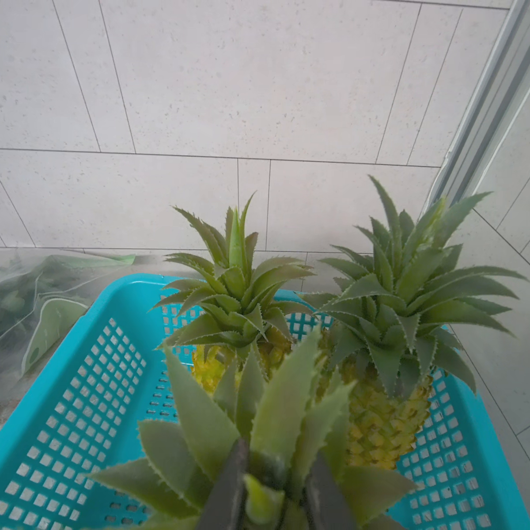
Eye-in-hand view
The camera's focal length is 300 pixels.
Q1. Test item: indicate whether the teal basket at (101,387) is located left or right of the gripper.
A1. left

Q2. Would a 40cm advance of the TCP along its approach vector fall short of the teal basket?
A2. No.

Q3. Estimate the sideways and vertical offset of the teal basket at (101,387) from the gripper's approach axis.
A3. Left: 17.6cm; down: 13.8cm.

